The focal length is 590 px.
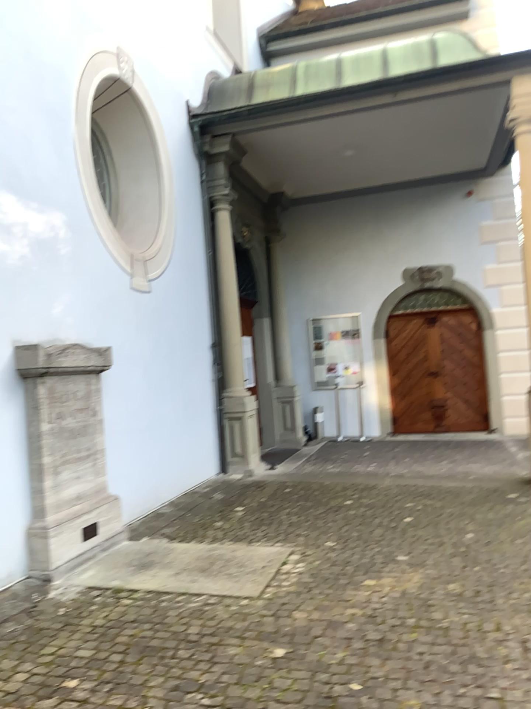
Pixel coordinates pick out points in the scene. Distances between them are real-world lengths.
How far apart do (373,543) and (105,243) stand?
3.18 metres

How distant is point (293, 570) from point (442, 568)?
3.14 feet

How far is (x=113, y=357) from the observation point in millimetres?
4883

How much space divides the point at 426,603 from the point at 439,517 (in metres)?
1.72

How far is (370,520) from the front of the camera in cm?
488

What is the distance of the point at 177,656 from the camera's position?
2807 mm

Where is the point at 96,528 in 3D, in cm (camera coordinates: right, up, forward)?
(-119, -130, 419)

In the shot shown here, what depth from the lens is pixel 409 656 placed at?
2.65m

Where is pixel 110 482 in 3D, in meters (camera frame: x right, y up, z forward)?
(-1.18, -1.04, 4.51)

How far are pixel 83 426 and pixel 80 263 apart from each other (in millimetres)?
1287

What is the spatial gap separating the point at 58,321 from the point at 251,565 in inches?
87.5

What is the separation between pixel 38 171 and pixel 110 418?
1924 mm

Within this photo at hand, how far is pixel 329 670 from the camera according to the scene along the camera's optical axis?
2.55 m

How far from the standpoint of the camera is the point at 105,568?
13.5ft

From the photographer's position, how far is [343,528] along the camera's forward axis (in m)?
4.68

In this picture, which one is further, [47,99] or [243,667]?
[47,99]

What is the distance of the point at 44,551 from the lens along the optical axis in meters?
3.86

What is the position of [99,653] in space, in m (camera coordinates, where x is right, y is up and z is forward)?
(-0.81, -1.51, 2.90)

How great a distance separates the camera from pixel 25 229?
161 inches
